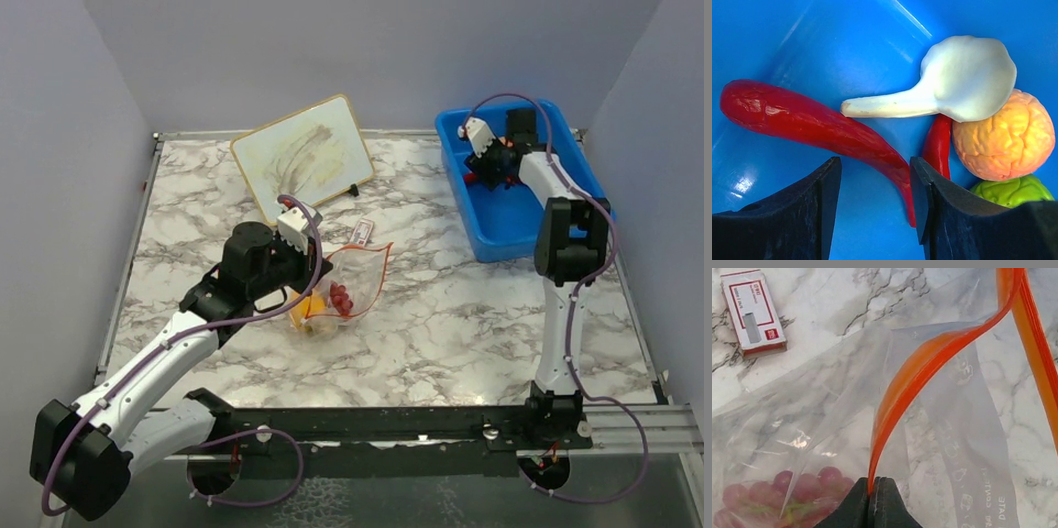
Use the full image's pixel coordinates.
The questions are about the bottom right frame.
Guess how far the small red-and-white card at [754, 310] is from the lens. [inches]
13.3 in
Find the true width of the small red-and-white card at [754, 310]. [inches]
1.4 in
